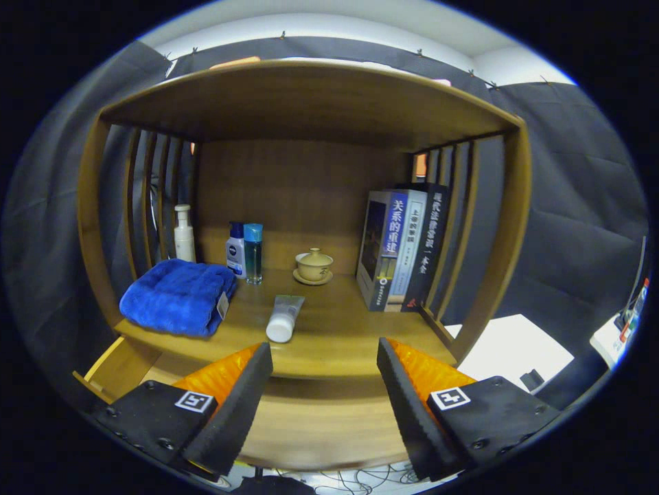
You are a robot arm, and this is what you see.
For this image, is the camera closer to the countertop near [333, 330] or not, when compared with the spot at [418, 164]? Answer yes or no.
Yes
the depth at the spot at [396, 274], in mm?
The spot at [396, 274] sits about 385mm away.
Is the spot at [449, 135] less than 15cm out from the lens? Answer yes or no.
No
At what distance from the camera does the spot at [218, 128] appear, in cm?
Around 36.3cm.
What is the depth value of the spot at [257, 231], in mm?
Somewhere near 447mm.
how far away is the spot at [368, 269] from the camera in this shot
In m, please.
Roughly 0.447m.
